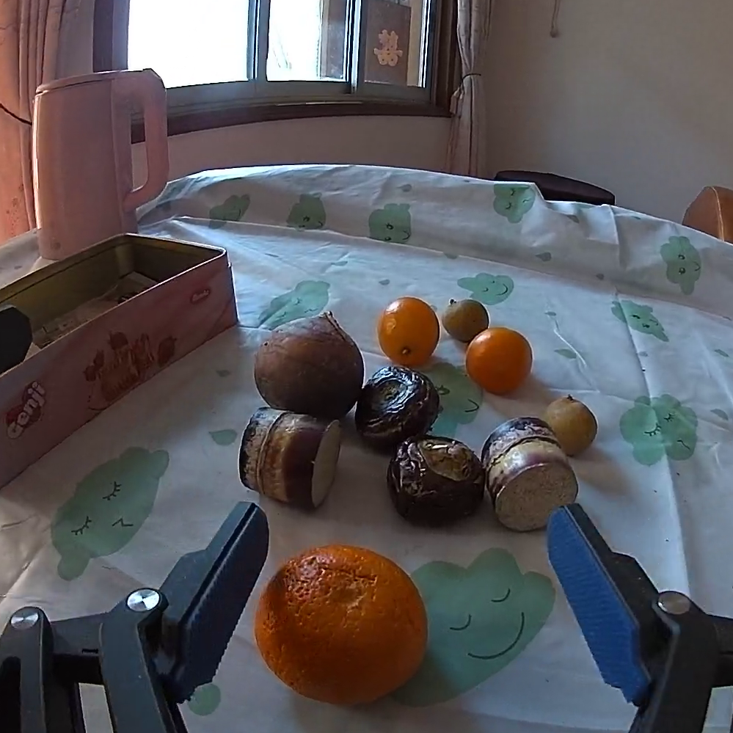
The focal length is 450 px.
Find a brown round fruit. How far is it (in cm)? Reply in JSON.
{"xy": [308, 368], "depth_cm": 17.5}
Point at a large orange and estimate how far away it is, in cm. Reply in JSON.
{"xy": [340, 626], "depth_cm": 9.4}
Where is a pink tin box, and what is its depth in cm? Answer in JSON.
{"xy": [116, 312], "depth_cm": 19.4}
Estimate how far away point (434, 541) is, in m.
0.155
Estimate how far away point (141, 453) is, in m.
0.178
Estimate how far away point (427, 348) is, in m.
0.238
